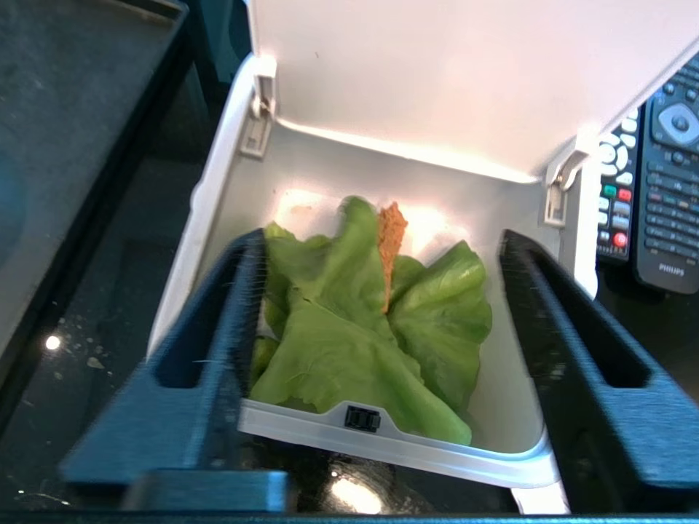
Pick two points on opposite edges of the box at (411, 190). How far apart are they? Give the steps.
Actual size ~ 15.3 cm
Edges: (217, 133), (594, 245)
Apparent size = sqrt((594 - 217)**2 + (245 - 133)**2) = 393 px
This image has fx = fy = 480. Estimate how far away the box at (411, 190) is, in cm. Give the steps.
Depth = focal length * actual size / apparent size = 480 * 15.3 / 393 = 18.7 cm
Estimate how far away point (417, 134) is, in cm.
21.1
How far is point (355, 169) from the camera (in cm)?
26.3
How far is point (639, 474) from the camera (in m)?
0.067
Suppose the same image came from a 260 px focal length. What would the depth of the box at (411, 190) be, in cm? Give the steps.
Depth = focal length * actual size / apparent size = 260 * 15.3 / 393 = 10.1 cm
